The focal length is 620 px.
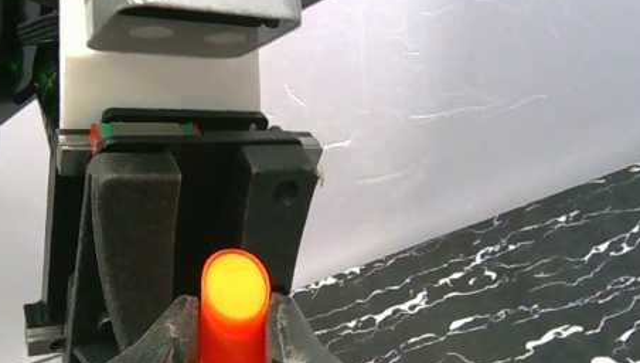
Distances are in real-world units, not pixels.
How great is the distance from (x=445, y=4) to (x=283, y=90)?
0.627ft

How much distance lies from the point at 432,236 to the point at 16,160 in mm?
480

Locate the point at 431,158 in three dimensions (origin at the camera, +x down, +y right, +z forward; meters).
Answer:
(-0.026, 0.129, 0.744)

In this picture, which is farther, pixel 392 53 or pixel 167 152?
pixel 392 53

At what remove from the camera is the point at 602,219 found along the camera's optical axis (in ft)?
2.12

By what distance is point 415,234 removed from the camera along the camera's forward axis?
29.91 inches

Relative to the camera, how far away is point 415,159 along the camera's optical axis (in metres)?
0.74

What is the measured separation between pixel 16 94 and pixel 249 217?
12.7cm

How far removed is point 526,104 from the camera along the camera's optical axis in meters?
0.75

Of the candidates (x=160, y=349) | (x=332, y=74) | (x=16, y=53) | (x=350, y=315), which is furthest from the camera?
(x=332, y=74)

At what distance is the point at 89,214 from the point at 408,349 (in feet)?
1.49

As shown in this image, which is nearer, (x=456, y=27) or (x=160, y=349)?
(x=160, y=349)

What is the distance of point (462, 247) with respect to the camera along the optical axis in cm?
66.6

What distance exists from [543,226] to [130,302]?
0.58 meters

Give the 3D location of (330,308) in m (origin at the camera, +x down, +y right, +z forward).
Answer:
(0.132, 0.010, 0.636)

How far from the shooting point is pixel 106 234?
5.72 inches

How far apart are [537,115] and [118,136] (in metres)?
0.69

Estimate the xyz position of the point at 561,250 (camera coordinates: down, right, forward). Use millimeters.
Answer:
(69, 236, 623)

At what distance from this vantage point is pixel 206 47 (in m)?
0.15

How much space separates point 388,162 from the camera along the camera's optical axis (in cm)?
73.0

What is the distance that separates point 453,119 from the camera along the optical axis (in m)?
0.73

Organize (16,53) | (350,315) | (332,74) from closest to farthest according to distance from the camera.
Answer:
(16,53)
(350,315)
(332,74)

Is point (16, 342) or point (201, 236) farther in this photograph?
point (16, 342)
